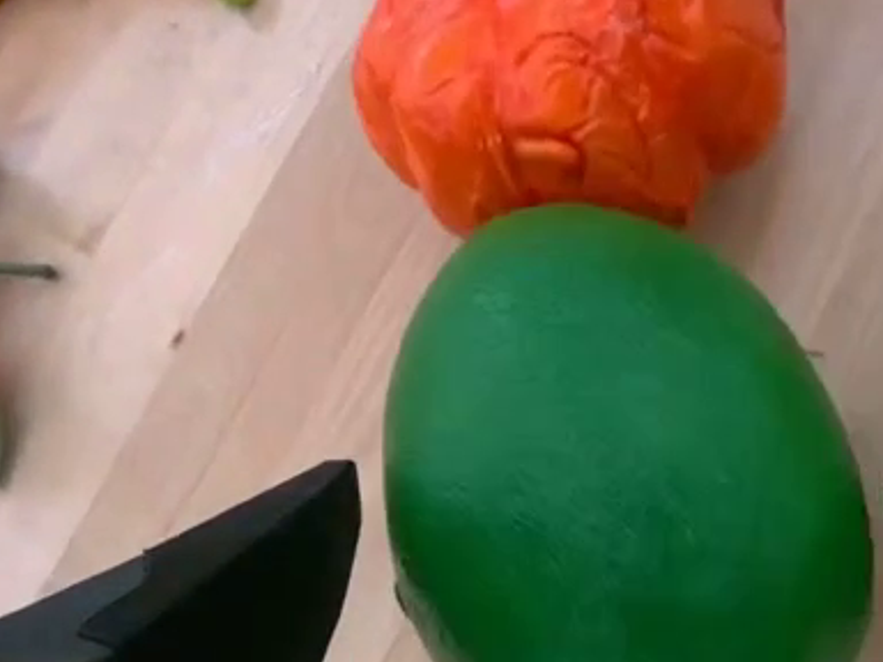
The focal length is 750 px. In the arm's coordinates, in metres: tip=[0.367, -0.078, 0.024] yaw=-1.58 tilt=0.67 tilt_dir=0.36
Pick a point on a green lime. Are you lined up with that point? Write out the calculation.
Green lime: at (622, 497)
Where the gripper would land if lowered vertically: (621, 500)
Gap right in the image ≈ 0.004 m
Gap up in the image ≈ -0.002 m
Image right, in the arm's axes = (cos(yaw), sin(yaw)) = (cos(-1.58), sin(-1.58)) = (-0.009, -1.000)
Image up, in the arm's axes = (-sin(yaw), cos(yaw)) = (1.000, -0.009)
Move = gap right × image right + gap up × image up = 0.004 × (-0.009, -1.000) + (-0.002) × (1.000, -0.009) = (-0.002, -0.004) m
Goal = tip + move = (0.367, -0.078) + (-0.002, -0.004) = (0.365, -0.082) m
Length of the move = √((-0.002)² + (-0.004)²) = 0.004 m
Lined up (within 0.02 m)? 0.004 < 0.02, so yes
